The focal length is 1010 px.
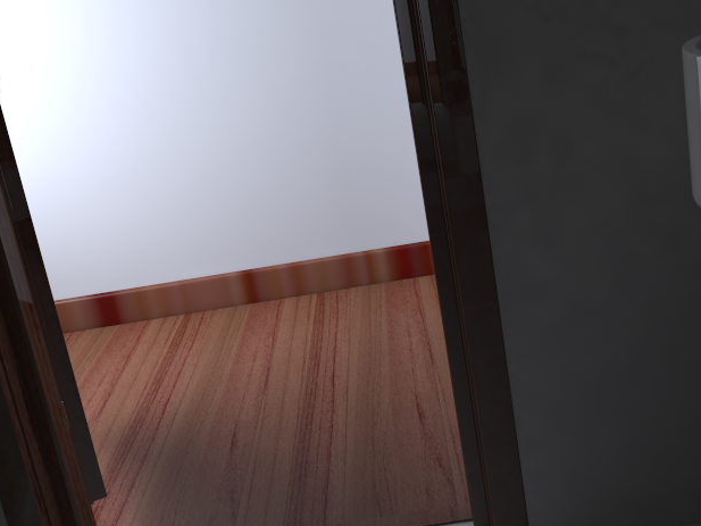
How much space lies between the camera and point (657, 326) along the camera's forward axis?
161 centimetres

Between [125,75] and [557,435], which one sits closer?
[557,435]

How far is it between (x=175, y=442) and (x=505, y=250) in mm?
1124

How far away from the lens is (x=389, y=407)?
2.36 meters

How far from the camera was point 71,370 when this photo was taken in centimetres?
183

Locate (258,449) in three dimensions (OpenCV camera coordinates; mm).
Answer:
(-205, 416, 2267)

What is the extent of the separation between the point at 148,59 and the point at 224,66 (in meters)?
0.23

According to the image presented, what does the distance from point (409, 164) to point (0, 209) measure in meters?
1.67

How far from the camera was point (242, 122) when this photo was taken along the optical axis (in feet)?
10.2

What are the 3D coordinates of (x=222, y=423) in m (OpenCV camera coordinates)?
(-0.31, 0.38, 2.43)

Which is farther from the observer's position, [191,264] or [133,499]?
[191,264]

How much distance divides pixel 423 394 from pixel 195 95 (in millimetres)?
1257

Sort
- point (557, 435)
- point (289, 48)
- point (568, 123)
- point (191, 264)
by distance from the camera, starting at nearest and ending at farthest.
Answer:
point (568, 123) → point (557, 435) → point (289, 48) → point (191, 264)

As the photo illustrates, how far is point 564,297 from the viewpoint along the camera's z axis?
5.23 feet

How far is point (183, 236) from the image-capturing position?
322 cm

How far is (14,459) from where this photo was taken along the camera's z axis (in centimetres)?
169

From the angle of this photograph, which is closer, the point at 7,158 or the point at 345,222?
the point at 7,158

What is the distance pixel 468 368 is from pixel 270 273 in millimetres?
1639

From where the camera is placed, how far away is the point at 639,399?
164cm

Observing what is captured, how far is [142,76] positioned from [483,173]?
5.90 ft

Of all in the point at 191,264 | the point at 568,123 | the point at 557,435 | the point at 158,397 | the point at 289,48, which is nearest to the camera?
the point at 568,123

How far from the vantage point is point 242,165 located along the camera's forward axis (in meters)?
3.15

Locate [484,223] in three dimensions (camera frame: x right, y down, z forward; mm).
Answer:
(208, -62, 1557)
